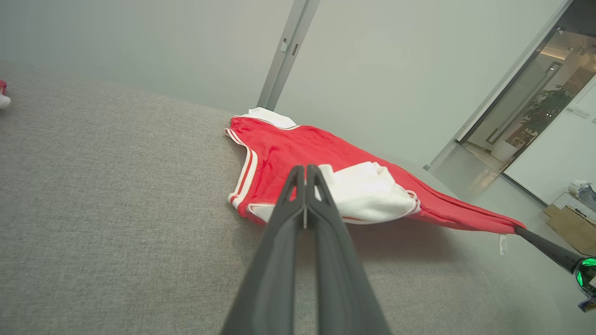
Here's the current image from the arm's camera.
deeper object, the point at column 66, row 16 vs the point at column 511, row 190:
the point at column 511, row 190
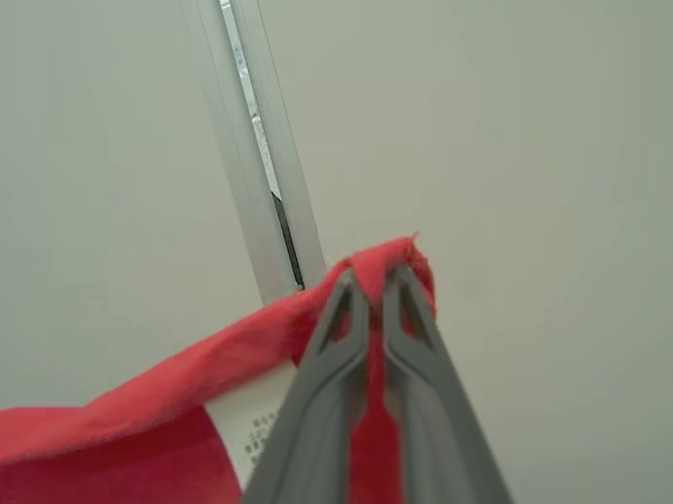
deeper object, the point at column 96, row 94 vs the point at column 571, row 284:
the point at column 96, row 94
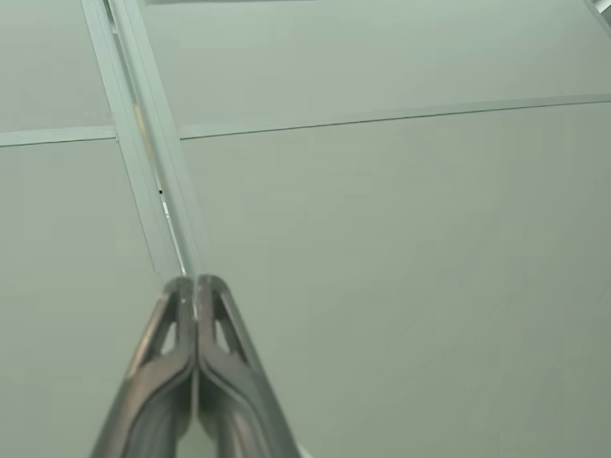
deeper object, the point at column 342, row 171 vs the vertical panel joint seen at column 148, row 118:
the point at column 342, row 171
